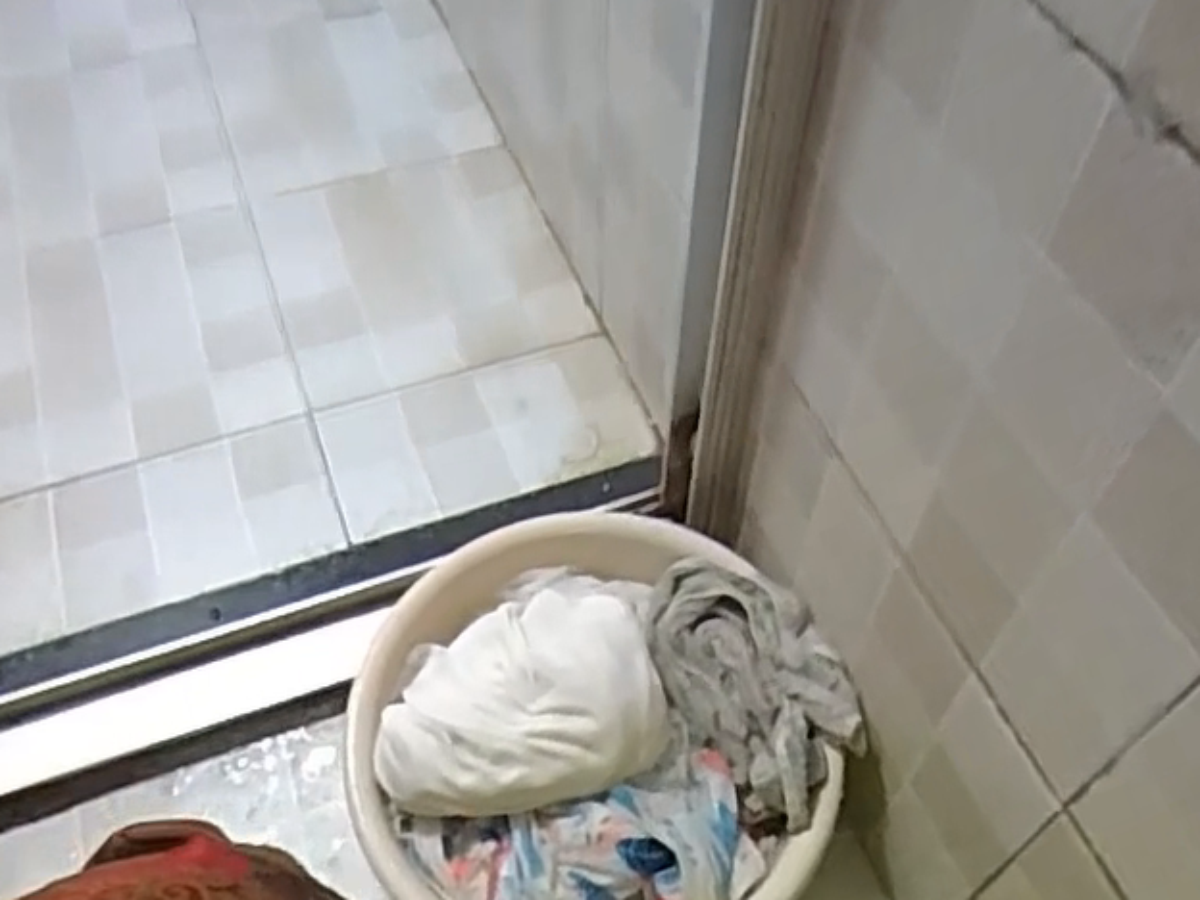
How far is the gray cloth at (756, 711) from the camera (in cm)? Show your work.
Endpoints: (656, 582), (810, 815)
Physical span ≈ 18.8 cm
Apparent span = √((810 − 656)² + (815 − 582)²) = 279 px
Focal length ≈ 1100 px
Distance = focal length × physical span / apparent span = 1100 × 18.8 / 279 = 74.1 cm
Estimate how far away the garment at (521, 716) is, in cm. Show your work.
Endpoints: (376, 733), (670, 731)
Physical span ≈ 18.8 cm
Apparent span = √((670 − 376)² + (733 − 731)²) = 294 px
Distance = focal length × physical span / apparent span = 1100 × 18.8 / 294 = 70.3 cm
